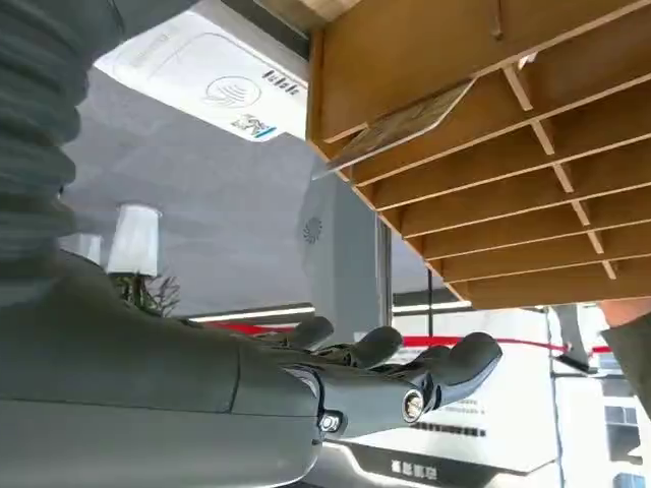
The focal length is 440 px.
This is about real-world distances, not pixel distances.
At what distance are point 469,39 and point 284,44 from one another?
0.10 meters

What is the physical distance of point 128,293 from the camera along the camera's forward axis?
8.953ft

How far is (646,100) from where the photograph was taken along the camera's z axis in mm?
160

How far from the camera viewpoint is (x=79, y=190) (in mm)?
2641

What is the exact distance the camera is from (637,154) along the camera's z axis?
7.06 inches

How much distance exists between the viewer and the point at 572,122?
0.18 metres

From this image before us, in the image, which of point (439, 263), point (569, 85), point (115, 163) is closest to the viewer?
point (569, 85)

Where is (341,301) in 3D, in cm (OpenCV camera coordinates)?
(5.1, 17.4, 133.5)

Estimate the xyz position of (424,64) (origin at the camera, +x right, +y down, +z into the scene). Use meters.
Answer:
(0.042, -0.076, 0.183)

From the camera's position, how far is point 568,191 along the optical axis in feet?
0.64

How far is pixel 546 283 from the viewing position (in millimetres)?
265

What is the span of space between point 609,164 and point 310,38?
0.16m

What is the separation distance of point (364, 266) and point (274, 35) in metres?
1.23

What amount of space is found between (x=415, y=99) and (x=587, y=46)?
2.67 inches

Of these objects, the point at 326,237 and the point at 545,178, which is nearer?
the point at 545,178

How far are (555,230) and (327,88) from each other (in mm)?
141

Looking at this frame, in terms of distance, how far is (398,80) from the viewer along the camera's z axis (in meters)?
0.19

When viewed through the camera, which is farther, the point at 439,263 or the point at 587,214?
the point at 439,263

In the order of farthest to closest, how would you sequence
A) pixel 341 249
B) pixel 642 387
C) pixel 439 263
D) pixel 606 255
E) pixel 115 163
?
pixel 115 163 > pixel 341 249 > pixel 642 387 > pixel 439 263 > pixel 606 255

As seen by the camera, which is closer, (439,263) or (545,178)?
(545,178)

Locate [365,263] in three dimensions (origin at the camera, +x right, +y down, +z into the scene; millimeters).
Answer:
(134, 65, 1435)

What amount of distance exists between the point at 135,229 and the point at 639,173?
293.8 cm

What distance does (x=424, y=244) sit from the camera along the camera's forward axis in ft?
0.92
